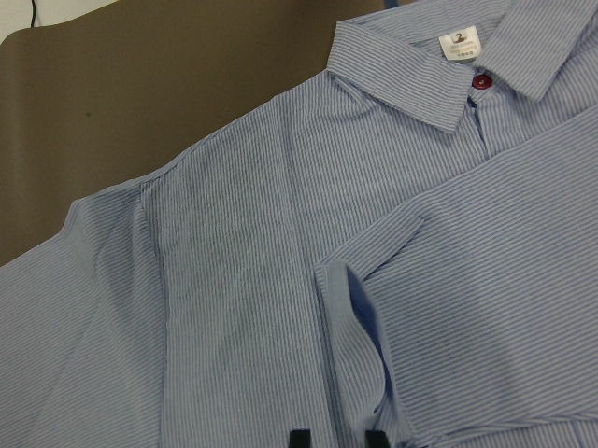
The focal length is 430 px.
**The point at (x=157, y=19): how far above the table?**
Its height is 0.0 inches.

